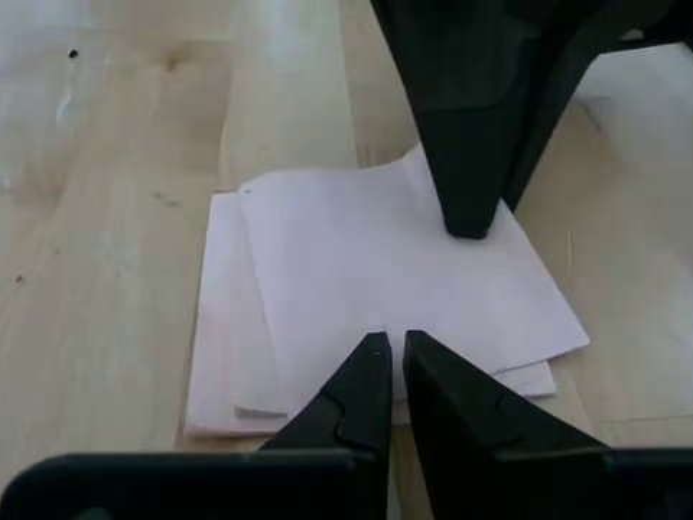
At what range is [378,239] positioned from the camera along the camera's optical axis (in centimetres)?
13.1

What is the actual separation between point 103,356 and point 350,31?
161 mm

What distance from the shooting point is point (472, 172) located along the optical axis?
4.81 inches

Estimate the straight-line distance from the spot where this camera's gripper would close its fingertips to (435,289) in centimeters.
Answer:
2.2

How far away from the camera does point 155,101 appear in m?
0.158

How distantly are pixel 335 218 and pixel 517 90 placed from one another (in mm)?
57

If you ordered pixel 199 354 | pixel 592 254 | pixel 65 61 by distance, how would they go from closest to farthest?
pixel 199 354 < pixel 592 254 < pixel 65 61

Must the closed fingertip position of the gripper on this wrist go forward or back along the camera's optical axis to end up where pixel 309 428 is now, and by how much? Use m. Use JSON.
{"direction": "back", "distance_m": 0.046}

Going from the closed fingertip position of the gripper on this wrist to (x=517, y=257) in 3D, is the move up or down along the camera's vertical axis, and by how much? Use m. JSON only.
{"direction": "up", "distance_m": 0.021}

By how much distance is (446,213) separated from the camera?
12.9 centimetres

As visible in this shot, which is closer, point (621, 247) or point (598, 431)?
point (598, 431)

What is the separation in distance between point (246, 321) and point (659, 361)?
0.106 meters

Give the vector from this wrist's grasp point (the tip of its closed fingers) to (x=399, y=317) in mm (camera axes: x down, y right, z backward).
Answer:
(-6, 2, -7)

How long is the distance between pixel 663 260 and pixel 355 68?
125 millimetres

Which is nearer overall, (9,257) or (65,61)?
(9,257)

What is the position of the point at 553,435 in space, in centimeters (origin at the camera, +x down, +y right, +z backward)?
(2.3, 2.7, -6.0)

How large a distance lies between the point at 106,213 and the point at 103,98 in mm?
52

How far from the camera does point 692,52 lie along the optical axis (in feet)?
0.705

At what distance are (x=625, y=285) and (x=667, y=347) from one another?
2.0 cm

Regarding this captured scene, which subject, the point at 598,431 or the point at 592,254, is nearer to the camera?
the point at 598,431

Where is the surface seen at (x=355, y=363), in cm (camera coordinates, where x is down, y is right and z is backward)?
(1.9, 0.2, -8.7)

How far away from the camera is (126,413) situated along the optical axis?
3.89 inches

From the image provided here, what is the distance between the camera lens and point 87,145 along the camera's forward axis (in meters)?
0.143

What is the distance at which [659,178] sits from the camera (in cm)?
16.1

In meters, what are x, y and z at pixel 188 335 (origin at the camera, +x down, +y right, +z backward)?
(0.018, -0.037, -0.110)

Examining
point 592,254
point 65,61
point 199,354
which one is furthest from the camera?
point 65,61

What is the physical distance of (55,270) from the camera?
11.7cm
